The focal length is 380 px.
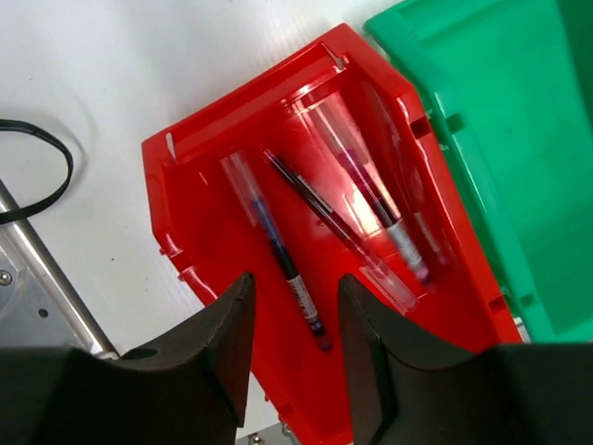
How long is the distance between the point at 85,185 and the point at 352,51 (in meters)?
0.17

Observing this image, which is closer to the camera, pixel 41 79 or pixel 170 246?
pixel 170 246

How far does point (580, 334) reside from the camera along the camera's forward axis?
17.7 cm

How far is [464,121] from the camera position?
0.15m

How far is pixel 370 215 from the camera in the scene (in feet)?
0.77

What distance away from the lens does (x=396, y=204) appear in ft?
0.76

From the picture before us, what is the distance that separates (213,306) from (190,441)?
0.05 metres

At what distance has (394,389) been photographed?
0.206 feet

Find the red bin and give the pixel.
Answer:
(193, 234)

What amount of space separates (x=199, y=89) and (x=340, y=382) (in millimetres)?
184

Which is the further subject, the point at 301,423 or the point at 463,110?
the point at 301,423

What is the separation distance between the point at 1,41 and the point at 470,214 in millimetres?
259

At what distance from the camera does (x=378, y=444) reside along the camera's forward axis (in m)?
0.08

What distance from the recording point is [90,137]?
224 millimetres

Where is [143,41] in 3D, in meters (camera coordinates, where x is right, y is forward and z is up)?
(-0.084, 0.212, 0.100)

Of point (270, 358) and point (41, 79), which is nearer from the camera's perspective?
point (270, 358)

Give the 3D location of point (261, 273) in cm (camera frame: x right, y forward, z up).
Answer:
(-2.1, 22.5, -3.0)

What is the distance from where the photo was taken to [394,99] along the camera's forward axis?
152 mm
